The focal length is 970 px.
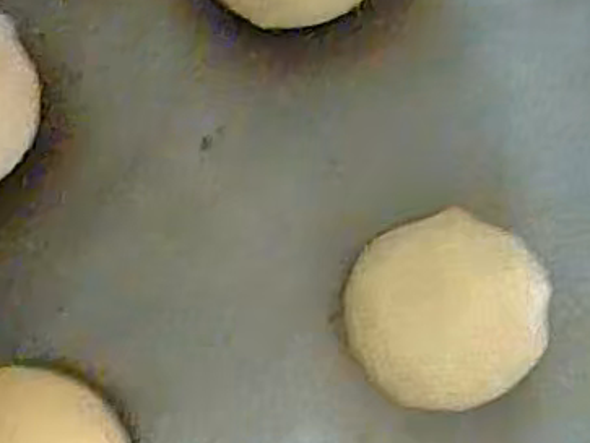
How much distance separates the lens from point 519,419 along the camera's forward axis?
0.30 m

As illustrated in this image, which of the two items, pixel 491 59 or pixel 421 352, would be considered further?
pixel 491 59

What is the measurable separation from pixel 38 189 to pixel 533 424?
0.17 meters

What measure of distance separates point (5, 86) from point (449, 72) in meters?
0.14

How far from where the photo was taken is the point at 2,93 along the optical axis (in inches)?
10.77

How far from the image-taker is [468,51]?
31.3 cm

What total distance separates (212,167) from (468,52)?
9.1 cm

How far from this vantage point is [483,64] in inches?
12.37

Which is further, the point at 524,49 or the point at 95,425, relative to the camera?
the point at 524,49

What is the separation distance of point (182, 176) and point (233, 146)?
18mm

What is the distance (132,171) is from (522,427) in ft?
0.46

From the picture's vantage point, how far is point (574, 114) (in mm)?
319

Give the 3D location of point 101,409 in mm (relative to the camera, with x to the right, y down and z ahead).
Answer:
(-55, 53, 274)

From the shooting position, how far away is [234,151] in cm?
30.2

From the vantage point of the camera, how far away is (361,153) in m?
0.31

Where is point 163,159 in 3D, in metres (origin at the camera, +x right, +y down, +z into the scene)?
(-0.041, -0.019, 0.298)

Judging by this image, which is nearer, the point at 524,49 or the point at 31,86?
the point at 31,86

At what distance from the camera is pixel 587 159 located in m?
0.32

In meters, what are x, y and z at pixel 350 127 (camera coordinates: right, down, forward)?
(0.017, -0.030, 0.307)

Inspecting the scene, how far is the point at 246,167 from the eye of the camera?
0.30 meters

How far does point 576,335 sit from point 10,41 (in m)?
0.19
